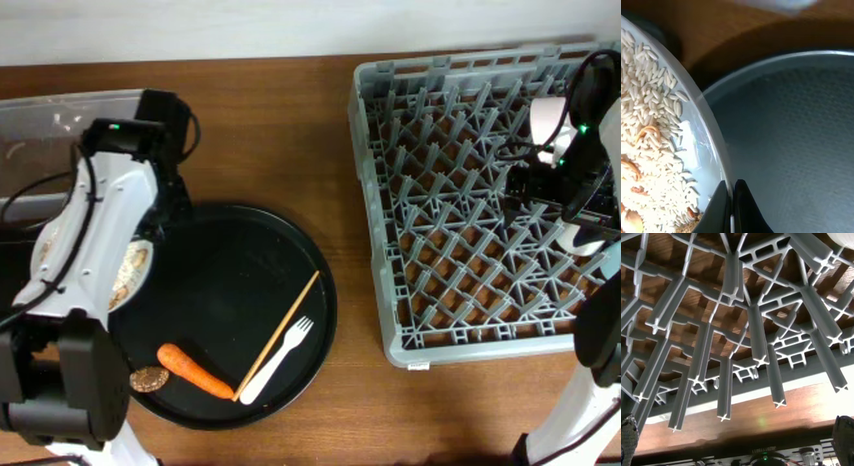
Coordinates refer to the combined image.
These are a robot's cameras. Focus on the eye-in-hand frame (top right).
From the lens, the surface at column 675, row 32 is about 8 inches away.
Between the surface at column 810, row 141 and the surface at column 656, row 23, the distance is 8 inches.
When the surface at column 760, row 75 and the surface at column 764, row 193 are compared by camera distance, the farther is the surface at column 764, row 193.
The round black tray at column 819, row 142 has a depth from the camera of 8 inches.
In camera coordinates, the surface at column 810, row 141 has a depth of 8 inches.
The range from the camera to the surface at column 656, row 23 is 8 inches.
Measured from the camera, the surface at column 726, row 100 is 8 inches away.
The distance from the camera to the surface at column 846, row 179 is 8 inches.
